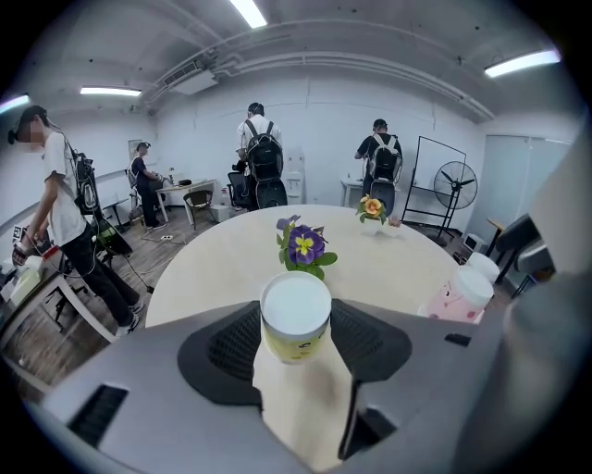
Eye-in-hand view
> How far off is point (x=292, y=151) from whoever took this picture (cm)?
Approximately 225.4 cm.
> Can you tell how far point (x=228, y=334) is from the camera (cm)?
Close to 5.8 cm.
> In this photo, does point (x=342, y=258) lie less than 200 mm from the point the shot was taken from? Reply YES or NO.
NO.
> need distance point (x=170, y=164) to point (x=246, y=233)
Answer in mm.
Somewhere around 4273 mm.
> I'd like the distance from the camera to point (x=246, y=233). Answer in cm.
It's about 52.6 cm away.
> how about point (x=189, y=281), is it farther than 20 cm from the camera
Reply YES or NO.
YES.
